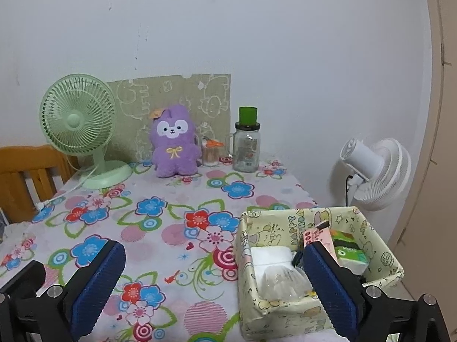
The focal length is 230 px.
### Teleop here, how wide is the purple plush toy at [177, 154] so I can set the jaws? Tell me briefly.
Best guess: 5.0 inches.

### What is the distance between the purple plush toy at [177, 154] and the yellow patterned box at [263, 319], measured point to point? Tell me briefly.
About 20.0 inches.

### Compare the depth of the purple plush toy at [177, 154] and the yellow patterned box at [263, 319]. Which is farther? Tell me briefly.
The purple plush toy, I'd say.

